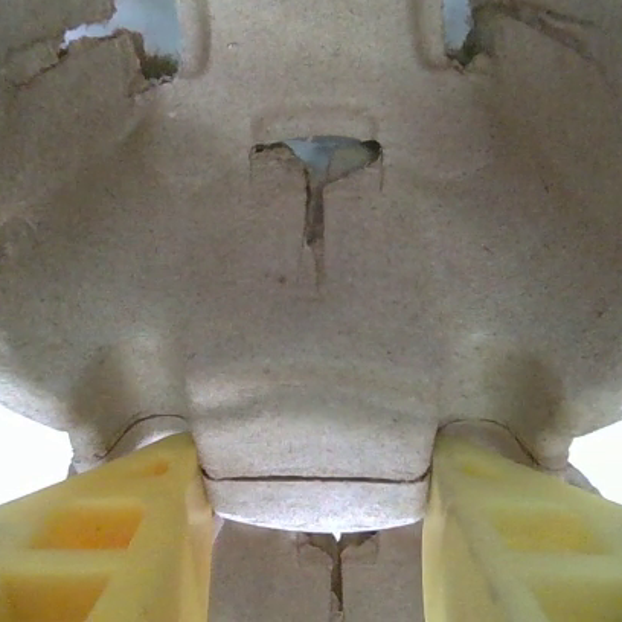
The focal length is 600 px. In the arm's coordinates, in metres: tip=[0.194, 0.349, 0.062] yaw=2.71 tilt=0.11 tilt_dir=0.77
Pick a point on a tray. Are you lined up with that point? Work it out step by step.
Tray: pixel (313, 272)
Where the gripper would land: (318, 470)
Error right in the picture ≈ -0.002 m
Error up in the picture ≈ 0.028 m
Picture right, in the arm's axes = (cos(yaw), sin(yaw)) = (cos(2.71), sin(2.71)) = (-0.908, 0.418)
Picture up, in the arm's axes = (-sin(yaw), cos(yaw)) = (-0.418, -0.908)
Move = error right × picture right + error up × picture up = -0.002 × (-0.908, 0.418) + 0.028 × (-0.418, -0.908) = (-0.010, -0.026) m
Target = tip + move = (0.194, 0.349) + (-0.010, -0.026) = (0.184, 0.323) m
Distance to move = √((-0.010)² + (-0.026)²) = 0.028 m
Lined up (within 0.02 m)? 0.028 ≥ 0.02, so no
